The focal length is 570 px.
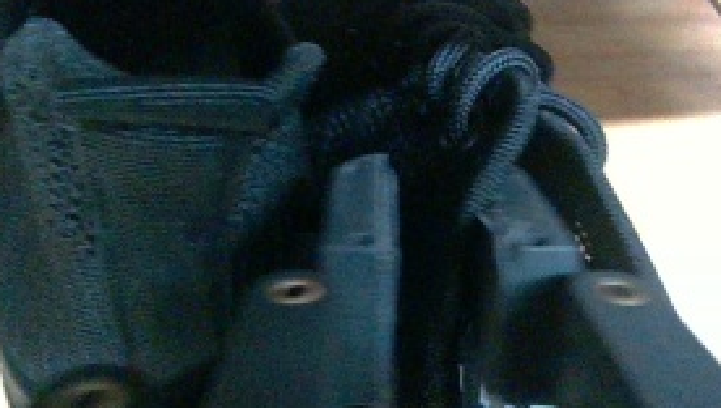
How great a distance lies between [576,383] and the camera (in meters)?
0.071

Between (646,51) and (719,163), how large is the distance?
72 mm

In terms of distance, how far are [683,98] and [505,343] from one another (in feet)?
0.866

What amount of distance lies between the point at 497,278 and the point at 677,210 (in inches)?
8.23

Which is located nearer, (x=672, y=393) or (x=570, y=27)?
(x=672, y=393)

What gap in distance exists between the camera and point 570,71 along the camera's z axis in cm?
27.7

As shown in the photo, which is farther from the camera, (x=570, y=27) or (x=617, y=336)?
(x=570, y=27)

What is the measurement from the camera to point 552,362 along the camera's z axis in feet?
0.256

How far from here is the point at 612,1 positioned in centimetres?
31.3

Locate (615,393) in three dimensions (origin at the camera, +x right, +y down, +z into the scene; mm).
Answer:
(27, 20, 61)

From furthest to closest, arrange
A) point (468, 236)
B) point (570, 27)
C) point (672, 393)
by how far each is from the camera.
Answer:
point (570, 27) → point (468, 236) → point (672, 393)

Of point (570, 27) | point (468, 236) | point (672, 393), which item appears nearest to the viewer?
point (672, 393)

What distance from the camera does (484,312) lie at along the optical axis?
0.270 ft

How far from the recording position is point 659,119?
275mm

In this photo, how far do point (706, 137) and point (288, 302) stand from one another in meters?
0.276

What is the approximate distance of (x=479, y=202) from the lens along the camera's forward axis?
0.091 m

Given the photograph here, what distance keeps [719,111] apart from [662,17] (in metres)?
0.067

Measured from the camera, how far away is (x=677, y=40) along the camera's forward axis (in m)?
0.309

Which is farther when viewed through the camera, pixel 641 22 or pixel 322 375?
pixel 641 22

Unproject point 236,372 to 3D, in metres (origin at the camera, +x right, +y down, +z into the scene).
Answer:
(-0.013, 0.018, 0.061)

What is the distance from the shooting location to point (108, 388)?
0.062 meters

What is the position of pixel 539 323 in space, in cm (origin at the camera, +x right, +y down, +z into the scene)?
(2.5, 1.6, 7.9)
